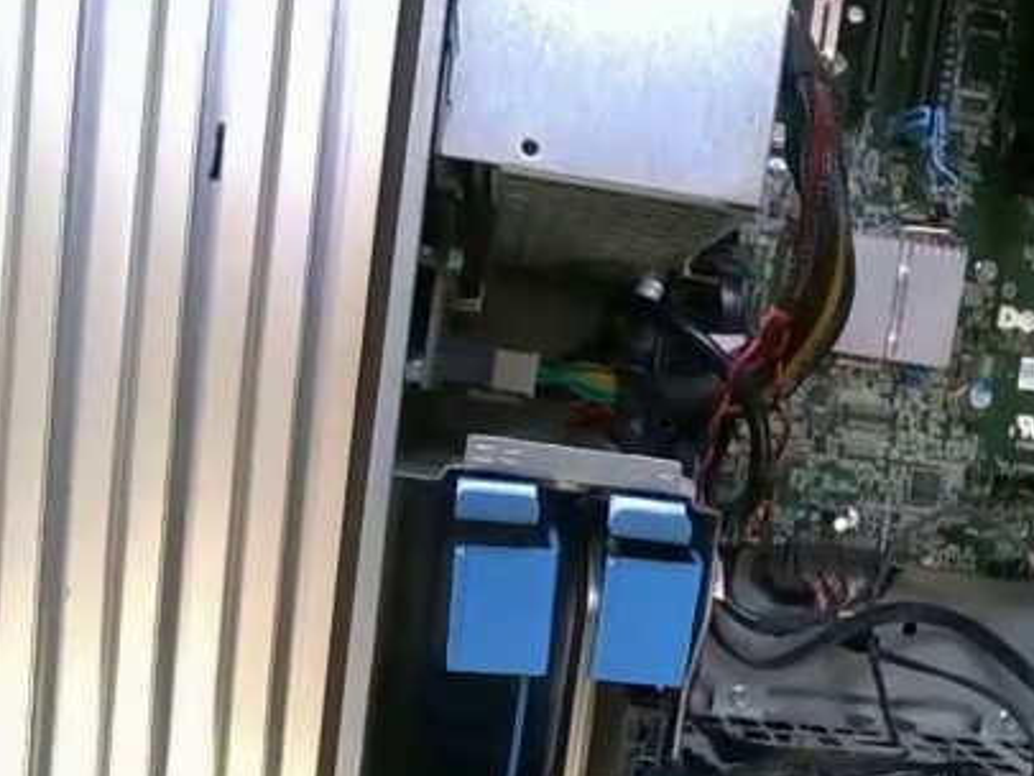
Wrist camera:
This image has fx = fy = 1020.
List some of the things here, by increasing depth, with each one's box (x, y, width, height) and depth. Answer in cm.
black cable: [613, 368, 64, 89], 29.3 cm
black cable: [717, 597, 113, 41], 35.0 cm

